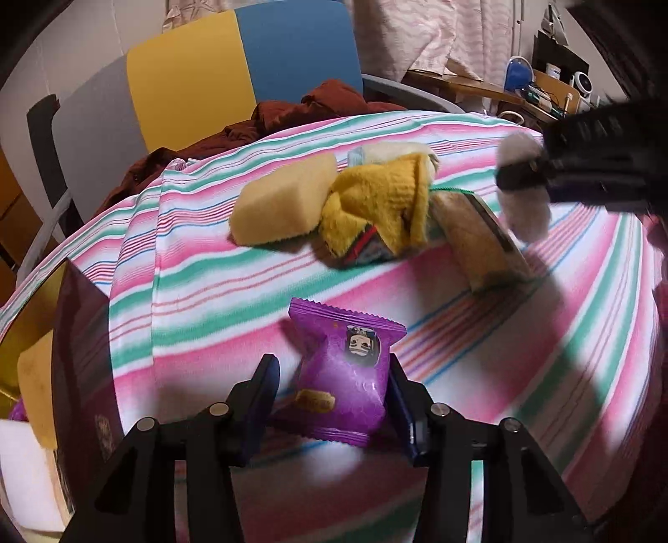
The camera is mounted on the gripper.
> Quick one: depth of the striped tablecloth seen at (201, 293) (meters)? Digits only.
0.153
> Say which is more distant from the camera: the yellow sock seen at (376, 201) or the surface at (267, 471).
yellow sock seen at (376, 201)
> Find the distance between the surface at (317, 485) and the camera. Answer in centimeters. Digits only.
9.0
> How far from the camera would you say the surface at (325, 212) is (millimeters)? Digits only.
150
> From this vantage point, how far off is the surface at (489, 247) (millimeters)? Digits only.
142
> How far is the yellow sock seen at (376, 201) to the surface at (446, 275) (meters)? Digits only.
0.069
